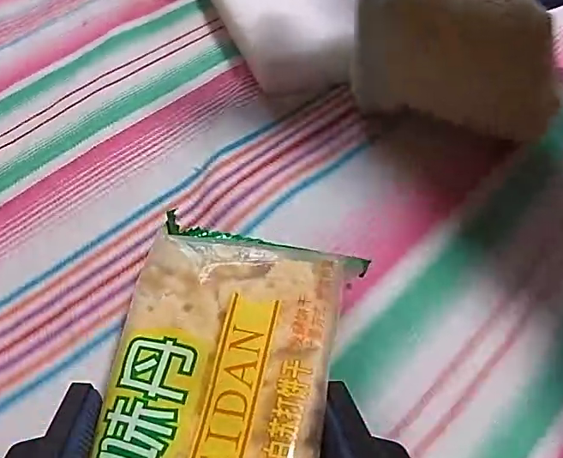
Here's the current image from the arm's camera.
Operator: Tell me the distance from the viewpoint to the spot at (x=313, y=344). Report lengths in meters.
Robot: 0.113
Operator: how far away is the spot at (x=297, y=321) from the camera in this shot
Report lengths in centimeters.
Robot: 11.7
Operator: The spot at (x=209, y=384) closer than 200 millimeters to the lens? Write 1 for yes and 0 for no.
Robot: 1
